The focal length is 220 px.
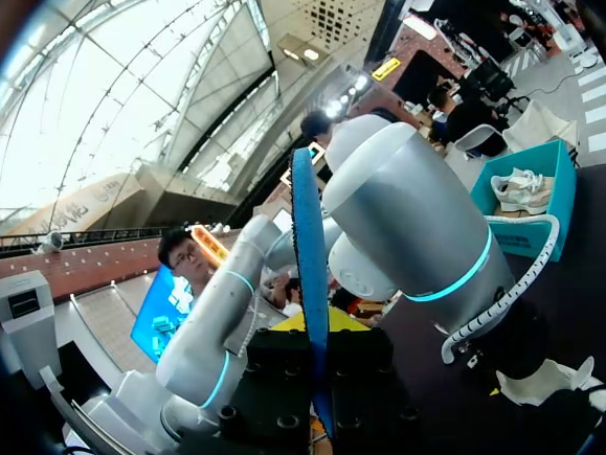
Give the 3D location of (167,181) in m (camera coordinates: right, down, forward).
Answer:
(-3.335, -1.112, 4.602)

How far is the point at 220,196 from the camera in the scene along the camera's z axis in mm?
6606

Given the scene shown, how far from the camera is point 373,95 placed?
5129 mm

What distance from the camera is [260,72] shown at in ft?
16.473

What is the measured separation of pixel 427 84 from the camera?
4013 millimetres

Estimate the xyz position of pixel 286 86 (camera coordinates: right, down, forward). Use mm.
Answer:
(-594, -4307, 5738)

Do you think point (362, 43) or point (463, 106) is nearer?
point (463, 106)

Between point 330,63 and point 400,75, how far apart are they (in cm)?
203.3

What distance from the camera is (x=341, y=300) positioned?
91.74 inches

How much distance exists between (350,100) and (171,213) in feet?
19.538

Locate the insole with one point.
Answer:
(307,231)

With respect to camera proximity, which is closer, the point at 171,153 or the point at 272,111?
the point at 171,153

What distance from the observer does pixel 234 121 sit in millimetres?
5594

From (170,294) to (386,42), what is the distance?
22.887ft

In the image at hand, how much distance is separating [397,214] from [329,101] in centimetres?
698.0

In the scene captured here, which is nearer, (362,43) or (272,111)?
(362,43)

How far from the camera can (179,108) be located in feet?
12.854

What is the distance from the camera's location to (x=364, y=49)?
4.497m
